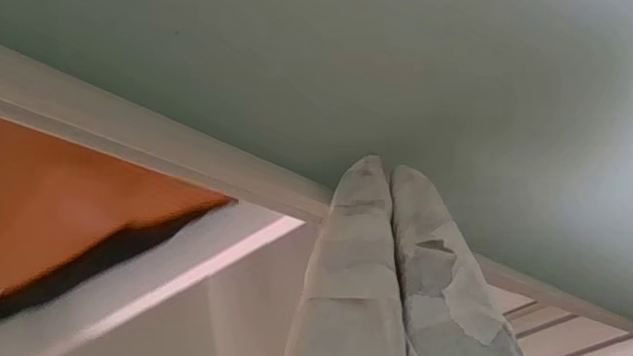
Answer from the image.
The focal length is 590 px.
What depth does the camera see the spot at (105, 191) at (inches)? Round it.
12
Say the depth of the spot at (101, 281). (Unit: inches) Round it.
17
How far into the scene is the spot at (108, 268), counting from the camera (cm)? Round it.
39
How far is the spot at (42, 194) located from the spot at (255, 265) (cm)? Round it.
66
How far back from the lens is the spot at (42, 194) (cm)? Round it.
31
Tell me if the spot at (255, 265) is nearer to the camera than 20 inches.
no
